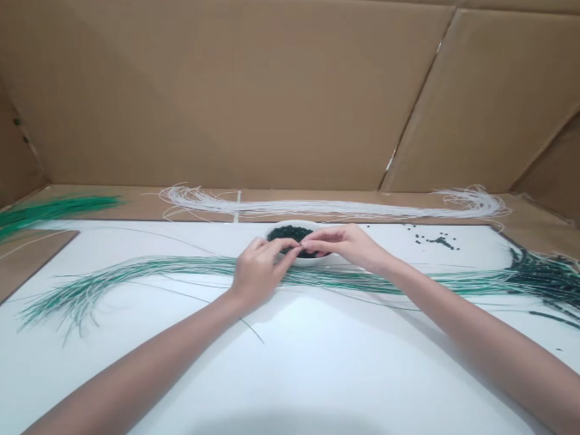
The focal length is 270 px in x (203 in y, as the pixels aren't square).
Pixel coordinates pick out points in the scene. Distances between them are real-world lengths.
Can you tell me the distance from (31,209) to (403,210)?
2.401ft

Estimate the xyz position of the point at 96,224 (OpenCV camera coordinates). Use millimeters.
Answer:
(-347, 17, 459)

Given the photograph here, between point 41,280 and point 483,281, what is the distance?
61.8 centimetres

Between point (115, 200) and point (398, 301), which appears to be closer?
point (398, 301)

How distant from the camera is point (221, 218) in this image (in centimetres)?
52.3

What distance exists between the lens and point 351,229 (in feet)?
1.15

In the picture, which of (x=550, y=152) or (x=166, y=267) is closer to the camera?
(x=166, y=267)

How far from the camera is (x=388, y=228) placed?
0.55 m

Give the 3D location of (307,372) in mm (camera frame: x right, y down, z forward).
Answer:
(16, 207, 275)

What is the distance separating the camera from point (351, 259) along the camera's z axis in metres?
0.33

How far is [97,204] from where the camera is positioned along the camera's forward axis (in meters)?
0.52

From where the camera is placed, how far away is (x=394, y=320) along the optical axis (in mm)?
345

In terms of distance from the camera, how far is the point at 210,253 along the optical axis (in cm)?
42.5

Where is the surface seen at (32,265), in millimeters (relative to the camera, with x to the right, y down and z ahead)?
(-372, 92, 363)

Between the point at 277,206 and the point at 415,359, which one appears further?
the point at 277,206

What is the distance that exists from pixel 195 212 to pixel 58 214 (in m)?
0.25

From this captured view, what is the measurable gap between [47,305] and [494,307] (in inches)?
22.55

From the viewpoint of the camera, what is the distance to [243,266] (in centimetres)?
32.6

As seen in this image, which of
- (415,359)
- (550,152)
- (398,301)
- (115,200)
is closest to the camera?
(415,359)

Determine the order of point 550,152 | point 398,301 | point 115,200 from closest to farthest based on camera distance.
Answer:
point 398,301
point 115,200
point 550,152

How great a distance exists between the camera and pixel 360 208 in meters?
0.59

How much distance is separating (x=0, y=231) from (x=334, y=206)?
23.61 inches

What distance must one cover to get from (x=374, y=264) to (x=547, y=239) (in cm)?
45.3
